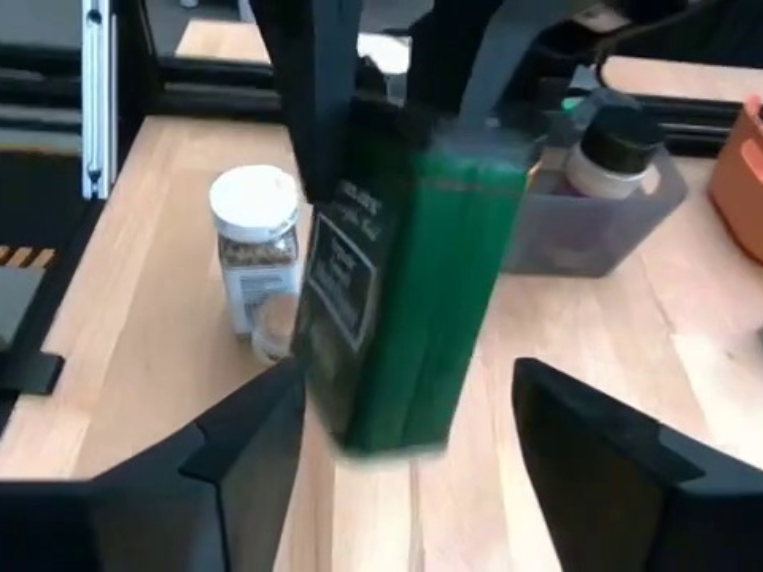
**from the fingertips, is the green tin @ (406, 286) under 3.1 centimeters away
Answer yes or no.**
yes

